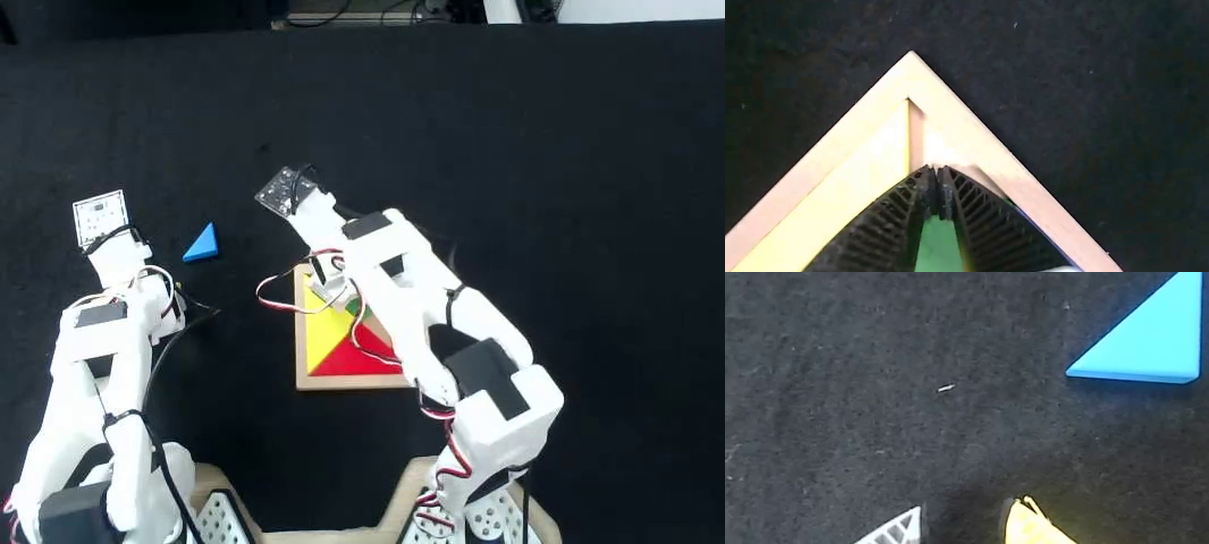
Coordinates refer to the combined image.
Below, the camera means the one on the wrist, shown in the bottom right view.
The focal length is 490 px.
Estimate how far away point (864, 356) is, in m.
0.14
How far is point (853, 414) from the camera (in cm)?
13.5
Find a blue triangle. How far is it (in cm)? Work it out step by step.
Pixel: (1148, 329)
Endpoints: (1131, 312), (1191, 381)
Apparent size = √((1191 - 1131)² + (381 - 312)²) = 91 px
Physical size ≈ 2.4 cm
Distance = focal length × physical size / apparent size = 490 × 2.4 / 91 = 12.9 cm
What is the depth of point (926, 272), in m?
0.14
